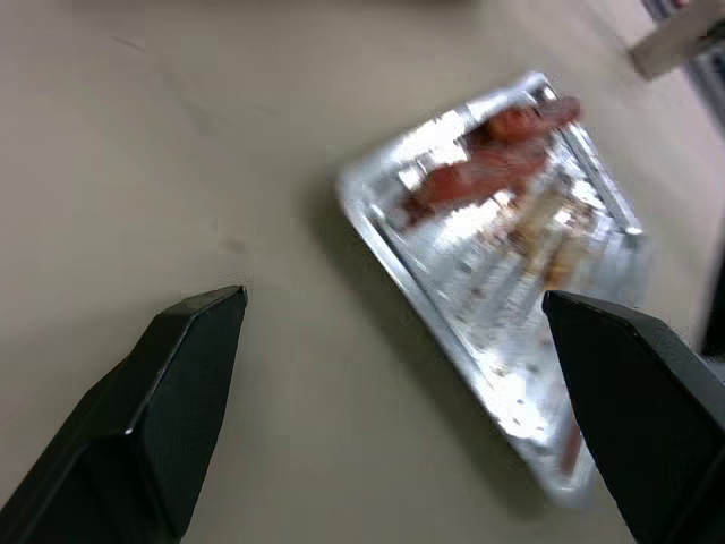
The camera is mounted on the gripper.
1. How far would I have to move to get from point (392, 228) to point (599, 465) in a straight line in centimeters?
About 10.4cm
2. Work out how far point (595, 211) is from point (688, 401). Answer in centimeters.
About 23.3cm
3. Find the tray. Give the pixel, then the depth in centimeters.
(499, 272), 19.4cm
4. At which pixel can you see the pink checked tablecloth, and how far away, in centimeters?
The camera can't see the pink checked tablecloth from here.
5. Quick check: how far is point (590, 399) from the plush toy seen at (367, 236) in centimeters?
I can't answer that: there isn't a plush toy in the photo.
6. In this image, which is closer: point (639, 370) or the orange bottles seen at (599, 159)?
I'd need a view that shows the orange bottles, and this one doesn't.
